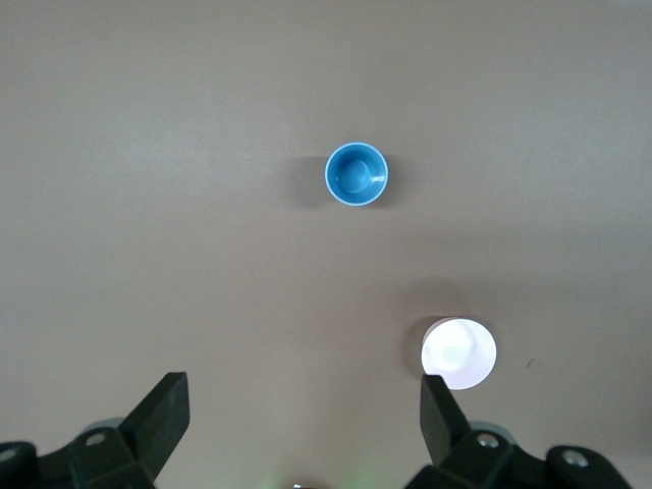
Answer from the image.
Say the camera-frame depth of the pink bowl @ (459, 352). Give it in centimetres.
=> 67.0 centimetres
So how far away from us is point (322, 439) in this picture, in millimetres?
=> 696 millimetres
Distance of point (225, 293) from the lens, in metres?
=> 0.657 metres
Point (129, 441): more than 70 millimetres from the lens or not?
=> yes
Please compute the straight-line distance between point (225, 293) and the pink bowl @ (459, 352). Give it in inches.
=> 16.1 inches
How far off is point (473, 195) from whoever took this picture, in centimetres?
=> 62.9 centimetres
